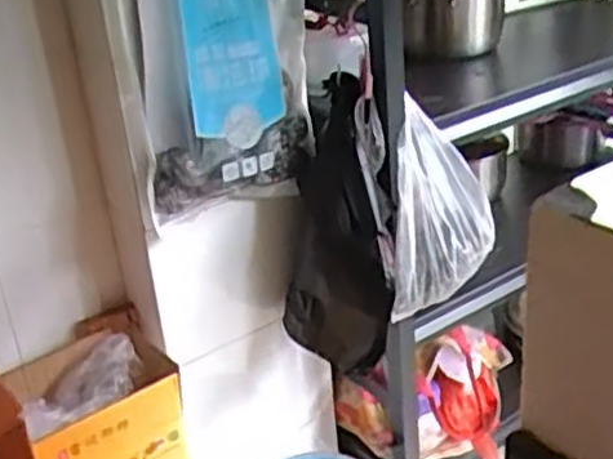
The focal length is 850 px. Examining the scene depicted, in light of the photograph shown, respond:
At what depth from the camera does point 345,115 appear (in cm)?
126.4

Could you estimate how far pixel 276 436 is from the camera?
1.61m

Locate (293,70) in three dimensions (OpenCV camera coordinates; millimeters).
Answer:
(-19, -238, 1270)

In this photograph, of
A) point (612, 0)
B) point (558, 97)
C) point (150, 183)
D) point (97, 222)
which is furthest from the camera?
point (612, 0)

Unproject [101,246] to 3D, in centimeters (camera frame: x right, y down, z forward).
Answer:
(-31.3, 2.7, 131.3)

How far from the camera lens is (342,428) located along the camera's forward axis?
164.3 cm

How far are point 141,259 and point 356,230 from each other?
337 millimetres

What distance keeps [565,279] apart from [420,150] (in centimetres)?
71.3

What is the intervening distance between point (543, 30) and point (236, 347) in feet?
3.78

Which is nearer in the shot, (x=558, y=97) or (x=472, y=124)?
(x=472, y=124)

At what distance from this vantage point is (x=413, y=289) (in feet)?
4.21

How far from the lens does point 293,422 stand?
1.59 metres

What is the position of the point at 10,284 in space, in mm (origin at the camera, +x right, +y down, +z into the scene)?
(-460, 85, 1342)

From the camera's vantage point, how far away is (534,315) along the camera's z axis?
1.999 feet

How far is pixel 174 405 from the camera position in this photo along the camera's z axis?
123.9 centimetres

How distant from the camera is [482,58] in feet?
5.29

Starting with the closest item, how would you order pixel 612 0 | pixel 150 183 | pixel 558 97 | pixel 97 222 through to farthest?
1. pixel 150 183
2. pixel 97 222
3. pixel 558 97
4. pixel 612 0

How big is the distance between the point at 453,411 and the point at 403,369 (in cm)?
19.3

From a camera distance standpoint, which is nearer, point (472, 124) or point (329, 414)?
point (472, 124)

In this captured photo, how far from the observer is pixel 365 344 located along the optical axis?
4.175ft

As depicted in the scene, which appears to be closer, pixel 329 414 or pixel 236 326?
pixel 236 326

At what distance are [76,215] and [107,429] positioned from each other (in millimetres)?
321

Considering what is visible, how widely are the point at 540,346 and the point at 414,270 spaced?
660 millimetres
